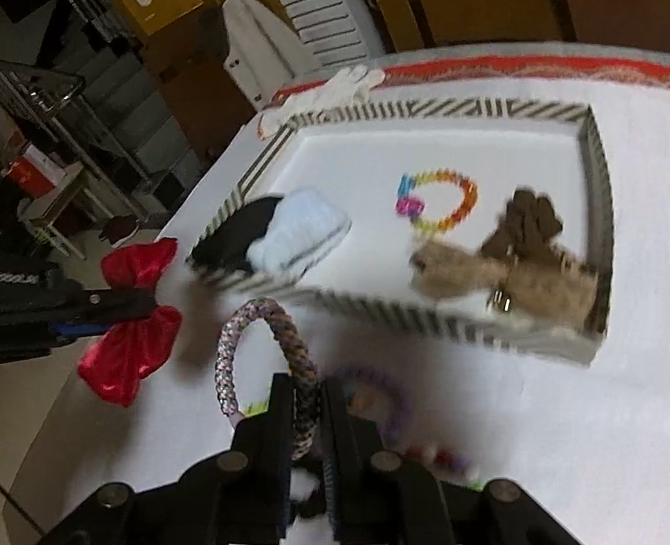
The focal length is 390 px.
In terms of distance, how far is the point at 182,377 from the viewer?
0.965ft

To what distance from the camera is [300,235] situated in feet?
0.951

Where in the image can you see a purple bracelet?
(383, 384)

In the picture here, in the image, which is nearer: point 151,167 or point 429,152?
point 429,152

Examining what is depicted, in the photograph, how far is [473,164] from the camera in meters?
0.317

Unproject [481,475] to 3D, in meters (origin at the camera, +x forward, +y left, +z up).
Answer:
(0.175, -0.081, -0.107)

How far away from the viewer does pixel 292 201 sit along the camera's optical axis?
304 millimetres

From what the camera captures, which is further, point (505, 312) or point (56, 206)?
point (56, 206)

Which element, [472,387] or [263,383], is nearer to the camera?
[472,387]

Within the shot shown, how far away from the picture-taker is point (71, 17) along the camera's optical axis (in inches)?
95.92

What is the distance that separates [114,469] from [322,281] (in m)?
0.243

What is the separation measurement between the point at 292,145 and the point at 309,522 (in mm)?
385

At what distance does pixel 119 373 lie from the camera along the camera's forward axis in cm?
17.8

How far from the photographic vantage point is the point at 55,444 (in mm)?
300

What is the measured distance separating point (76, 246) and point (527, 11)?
312.4 cm

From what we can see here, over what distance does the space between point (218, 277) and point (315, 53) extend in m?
0.995

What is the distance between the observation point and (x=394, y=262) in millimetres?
286

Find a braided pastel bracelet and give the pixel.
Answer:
[255,334]

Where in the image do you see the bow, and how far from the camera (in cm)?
[137, 328], 19.5 cm

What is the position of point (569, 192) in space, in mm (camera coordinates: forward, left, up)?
(260, -188, 64)

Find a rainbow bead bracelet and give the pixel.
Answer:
[443, 203]
